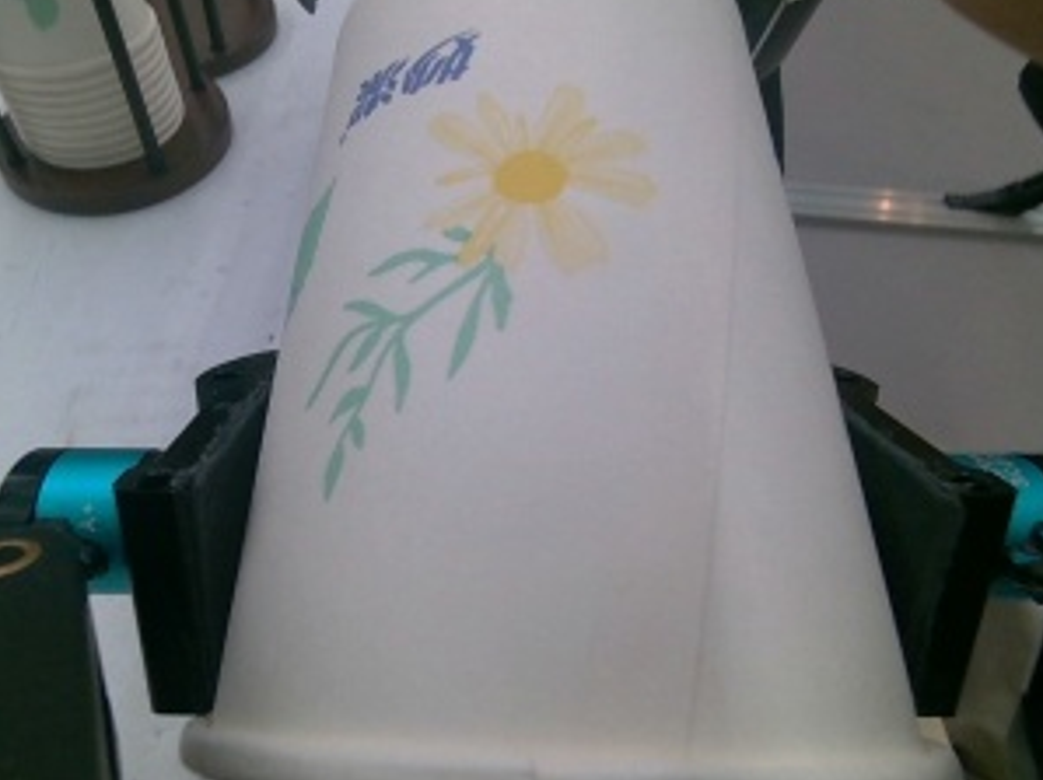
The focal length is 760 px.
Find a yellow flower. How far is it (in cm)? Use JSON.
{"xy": [544, 162], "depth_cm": 8.0}
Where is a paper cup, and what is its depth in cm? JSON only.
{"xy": [565, 617], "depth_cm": 6.3}
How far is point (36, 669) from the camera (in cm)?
5.5
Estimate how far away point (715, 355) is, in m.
0.073
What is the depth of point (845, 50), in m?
1.543
